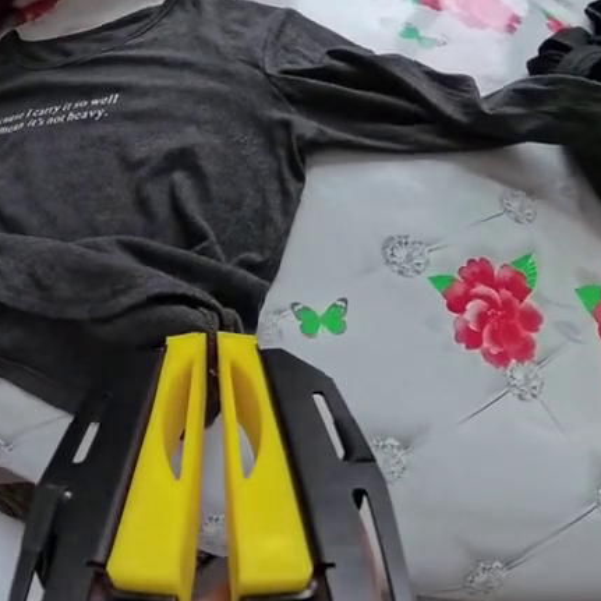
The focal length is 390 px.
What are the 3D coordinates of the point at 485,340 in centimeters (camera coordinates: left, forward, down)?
(-15.8, 31.9, 3.0)

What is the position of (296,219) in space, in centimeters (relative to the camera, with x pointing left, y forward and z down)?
(0.2, 34.6, -7.1)

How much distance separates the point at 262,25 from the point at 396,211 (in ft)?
0.929

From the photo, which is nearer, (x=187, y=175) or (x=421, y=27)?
(x=187, y=175)

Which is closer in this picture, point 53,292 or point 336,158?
point 53,292

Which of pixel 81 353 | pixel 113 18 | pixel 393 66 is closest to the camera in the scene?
pixel 81 353

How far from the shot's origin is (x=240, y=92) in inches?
14.81

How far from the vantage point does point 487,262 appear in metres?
0.343

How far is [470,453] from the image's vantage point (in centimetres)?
28.5

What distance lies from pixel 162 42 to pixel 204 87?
0.402ft

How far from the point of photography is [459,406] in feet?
0.978

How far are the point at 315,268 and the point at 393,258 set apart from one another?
0.224ft

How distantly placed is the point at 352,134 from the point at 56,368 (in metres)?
0.349

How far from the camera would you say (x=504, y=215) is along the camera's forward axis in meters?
0.359

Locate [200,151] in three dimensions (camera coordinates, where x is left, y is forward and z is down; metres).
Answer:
(0.089, 0.351, -0.143)

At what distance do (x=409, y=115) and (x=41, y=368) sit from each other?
420 millimetres

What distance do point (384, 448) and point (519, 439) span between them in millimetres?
119

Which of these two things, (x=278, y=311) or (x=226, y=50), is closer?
(x=278, y=311)

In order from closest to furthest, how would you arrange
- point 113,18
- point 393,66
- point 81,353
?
point 81,353 → point 393,66 → point 113,18

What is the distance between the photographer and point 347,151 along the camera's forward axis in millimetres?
372

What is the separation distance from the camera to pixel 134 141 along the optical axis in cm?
35.4

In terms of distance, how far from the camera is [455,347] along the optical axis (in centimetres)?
31.5

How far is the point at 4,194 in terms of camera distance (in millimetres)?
329
